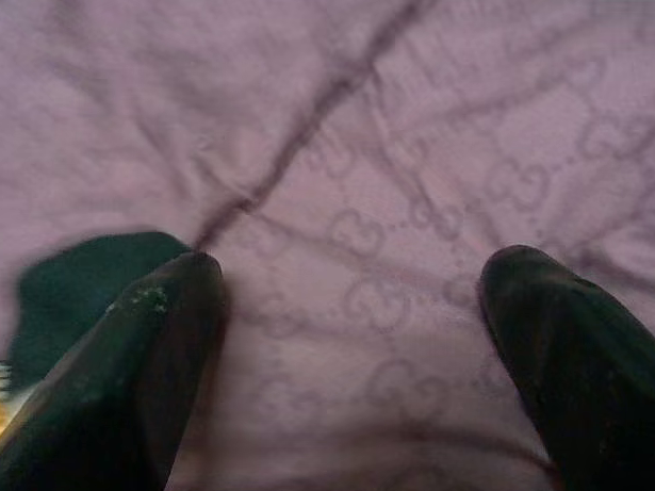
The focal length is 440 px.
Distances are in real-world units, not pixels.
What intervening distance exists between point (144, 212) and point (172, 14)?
87mm

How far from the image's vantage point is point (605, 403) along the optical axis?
0.062 m

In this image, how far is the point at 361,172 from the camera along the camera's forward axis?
0.119m

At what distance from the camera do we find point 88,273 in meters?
0.104

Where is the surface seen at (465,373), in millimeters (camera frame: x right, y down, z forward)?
(32, 29, 98)

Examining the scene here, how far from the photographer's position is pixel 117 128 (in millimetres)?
130

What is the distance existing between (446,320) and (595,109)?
2.83 inches

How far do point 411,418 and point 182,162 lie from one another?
88 mm

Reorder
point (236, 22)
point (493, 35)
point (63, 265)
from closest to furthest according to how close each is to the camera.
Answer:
1. point (63, 265)
2. point (493, 35)
3. point (236, 22)

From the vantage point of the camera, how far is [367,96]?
126 mm

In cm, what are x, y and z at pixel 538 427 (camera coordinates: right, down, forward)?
(3.9, 3.3, 7.8)

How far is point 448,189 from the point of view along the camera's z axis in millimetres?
116

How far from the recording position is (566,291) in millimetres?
72

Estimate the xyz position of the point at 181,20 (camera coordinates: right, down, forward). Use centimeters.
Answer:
(-5.2, -8.0, 15.5)

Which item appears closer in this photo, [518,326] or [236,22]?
[518,326]

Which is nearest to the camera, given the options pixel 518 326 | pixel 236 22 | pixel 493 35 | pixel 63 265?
pixel 518 326

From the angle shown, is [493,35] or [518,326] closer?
[518,326]

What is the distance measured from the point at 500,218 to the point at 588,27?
64 millimetres

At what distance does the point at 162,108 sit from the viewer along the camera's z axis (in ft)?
0.436

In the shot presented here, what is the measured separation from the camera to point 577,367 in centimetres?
6.7

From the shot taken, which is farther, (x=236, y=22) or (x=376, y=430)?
(x=236, y=22)

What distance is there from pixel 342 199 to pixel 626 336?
0.073 meters

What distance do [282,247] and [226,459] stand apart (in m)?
0.051
